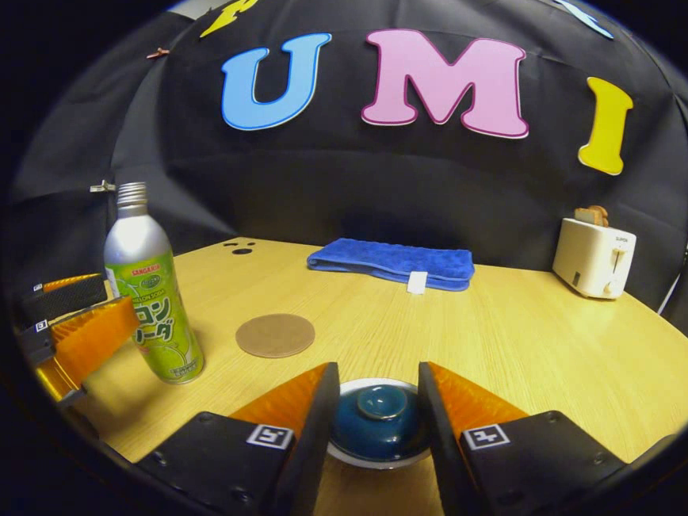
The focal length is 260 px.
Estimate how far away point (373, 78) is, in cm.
44.6
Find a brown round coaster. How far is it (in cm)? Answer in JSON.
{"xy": [278, 334], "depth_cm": 28.1}
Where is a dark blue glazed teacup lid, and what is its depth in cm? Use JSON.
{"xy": [380, 433], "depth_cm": 9.3}
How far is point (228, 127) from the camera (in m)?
0.534
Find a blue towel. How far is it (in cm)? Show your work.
Pixel: (387, 261)
Endpoints: (310, 255), (474, 271)
Apparent size = √((474 − 310)² + (271 − 255)²) = 165 px
Actual size ≈ 37.2 cm
Depth = focal length × actual size / apparent size = 260 × 37.2 / 165 = 58.6 cm
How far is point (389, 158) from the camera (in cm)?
55.1
